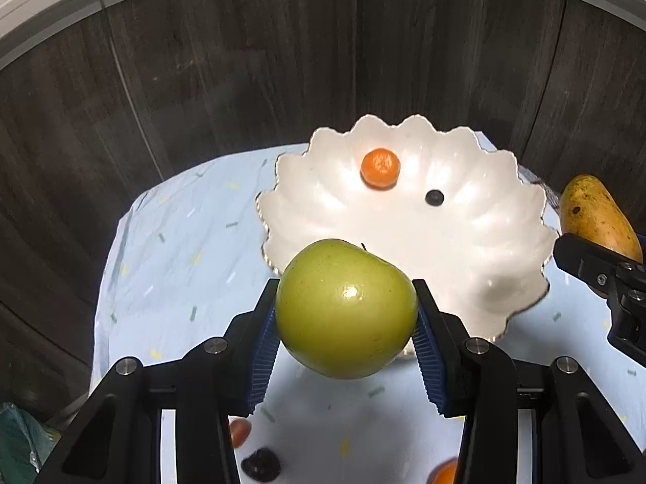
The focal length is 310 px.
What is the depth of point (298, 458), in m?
0.18
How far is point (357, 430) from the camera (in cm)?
20.0
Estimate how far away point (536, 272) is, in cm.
23.4
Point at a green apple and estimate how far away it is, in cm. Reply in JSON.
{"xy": [344, 309], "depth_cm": 8.0}
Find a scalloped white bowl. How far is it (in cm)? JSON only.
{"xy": [493, 269], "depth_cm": 28.7}
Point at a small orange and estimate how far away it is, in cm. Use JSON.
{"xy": [380, 168], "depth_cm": 35.3}
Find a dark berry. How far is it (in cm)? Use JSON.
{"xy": [434, 196], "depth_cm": 35.2}
